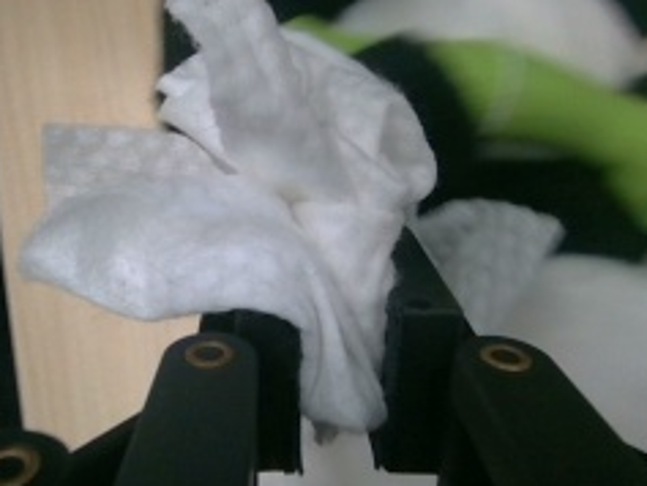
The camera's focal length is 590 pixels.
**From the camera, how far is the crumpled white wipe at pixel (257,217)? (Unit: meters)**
It's 0.084 meters away.

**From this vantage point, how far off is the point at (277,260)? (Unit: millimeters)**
Somewhere near 80 millimeters.

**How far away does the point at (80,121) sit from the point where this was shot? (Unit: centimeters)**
Somewhere near 24.2 centimeters.

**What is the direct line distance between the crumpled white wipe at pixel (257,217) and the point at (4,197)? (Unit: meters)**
approx 0.199 meters

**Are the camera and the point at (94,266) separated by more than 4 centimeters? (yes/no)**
Yes

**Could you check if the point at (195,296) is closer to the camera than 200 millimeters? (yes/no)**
Yes

